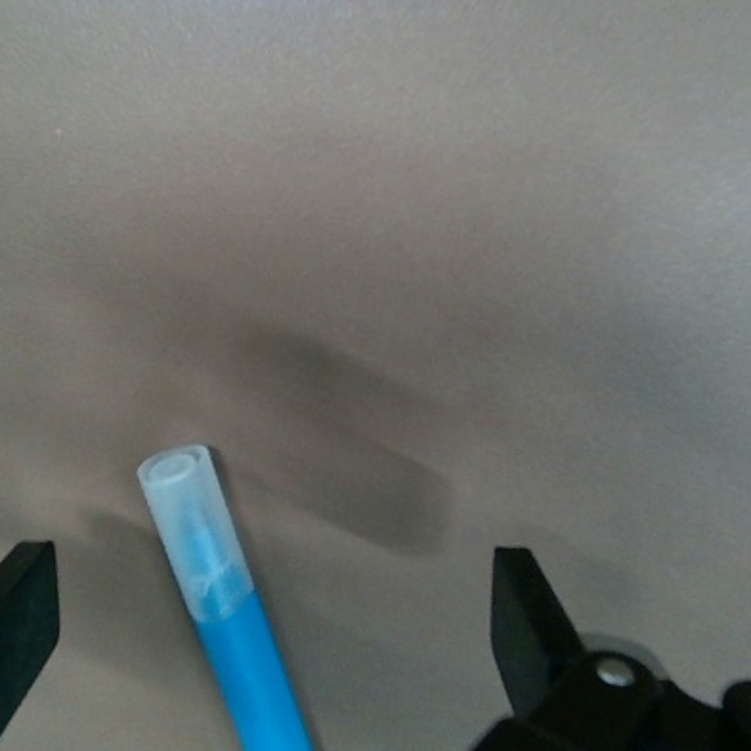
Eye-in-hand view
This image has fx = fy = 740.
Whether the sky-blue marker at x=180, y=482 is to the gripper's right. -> nope
